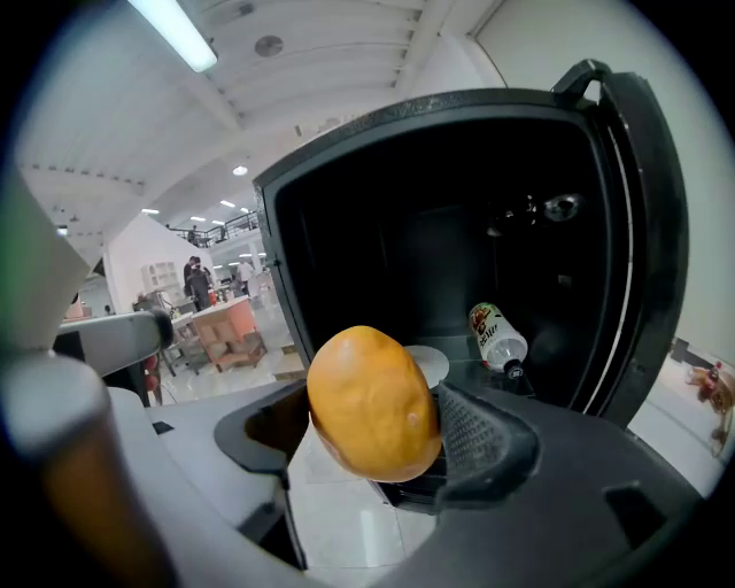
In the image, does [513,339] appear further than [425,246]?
No

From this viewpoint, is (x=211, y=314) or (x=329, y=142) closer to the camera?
(x=329, y=142)

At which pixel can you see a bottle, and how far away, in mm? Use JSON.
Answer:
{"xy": [497, 333], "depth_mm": 268}

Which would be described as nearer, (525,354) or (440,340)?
(525,354)

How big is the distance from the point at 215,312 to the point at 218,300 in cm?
43.4

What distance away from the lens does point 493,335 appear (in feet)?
0.896

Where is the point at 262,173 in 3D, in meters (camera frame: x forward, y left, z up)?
(0.165, 0.129, 0.146)

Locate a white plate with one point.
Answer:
(430, 365)

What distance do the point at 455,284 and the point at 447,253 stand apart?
0.084 metres

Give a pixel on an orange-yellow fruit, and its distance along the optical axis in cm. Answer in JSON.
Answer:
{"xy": [373, 402], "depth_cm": 6.8}

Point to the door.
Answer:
[649,230]

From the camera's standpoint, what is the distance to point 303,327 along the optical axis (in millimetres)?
208

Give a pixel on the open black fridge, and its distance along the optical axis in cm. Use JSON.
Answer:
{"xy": [459, 207], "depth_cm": 36.1}

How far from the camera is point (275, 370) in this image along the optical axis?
179.0cm

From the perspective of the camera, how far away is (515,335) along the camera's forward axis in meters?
0.246

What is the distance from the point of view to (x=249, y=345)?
1953 millimetres

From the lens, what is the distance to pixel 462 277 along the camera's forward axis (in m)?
0.415

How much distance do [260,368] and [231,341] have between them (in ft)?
1.575

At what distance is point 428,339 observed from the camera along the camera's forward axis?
0.486 meters

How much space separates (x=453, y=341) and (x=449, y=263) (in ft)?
0.697

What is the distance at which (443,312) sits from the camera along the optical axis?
466 mm

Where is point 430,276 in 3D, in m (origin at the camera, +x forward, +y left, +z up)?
(0.447, -0.160, 0.051)
